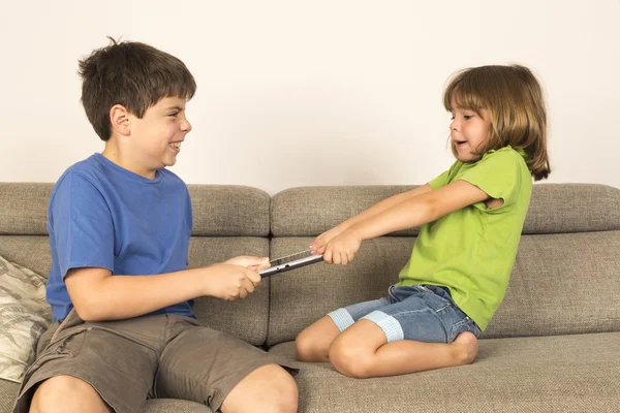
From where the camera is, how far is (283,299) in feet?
7.57

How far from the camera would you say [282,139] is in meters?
2.96

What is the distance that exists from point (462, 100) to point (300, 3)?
3.66 ft

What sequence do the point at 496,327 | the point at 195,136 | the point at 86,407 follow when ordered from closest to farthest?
the point at 86,407 < the point at 496,327 < the point at 195,136

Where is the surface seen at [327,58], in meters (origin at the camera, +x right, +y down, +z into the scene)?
(0.07, -0.58, 2.96)

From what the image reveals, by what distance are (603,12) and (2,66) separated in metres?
2.42

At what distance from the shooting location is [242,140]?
2951 millimetres

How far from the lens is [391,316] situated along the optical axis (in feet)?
6.17

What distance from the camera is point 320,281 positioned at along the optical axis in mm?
2350

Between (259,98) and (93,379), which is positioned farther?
(259,98)

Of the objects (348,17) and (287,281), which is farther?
(348,17)

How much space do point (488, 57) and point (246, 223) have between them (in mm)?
1260

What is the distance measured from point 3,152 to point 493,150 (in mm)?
1935

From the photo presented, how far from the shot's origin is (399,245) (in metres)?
2.46

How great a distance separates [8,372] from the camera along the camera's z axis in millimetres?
1759

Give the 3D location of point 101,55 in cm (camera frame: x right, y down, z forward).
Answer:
(-53, -39, 193)

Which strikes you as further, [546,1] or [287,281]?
[546,1]

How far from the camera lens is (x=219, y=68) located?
293 cm

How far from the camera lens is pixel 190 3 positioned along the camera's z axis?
292 cm

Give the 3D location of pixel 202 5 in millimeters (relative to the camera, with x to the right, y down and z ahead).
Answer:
(-420, -782, 2922)

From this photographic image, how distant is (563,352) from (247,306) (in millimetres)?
906

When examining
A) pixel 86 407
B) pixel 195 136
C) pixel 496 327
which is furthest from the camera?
pixel 195 136

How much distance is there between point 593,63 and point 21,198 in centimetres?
228
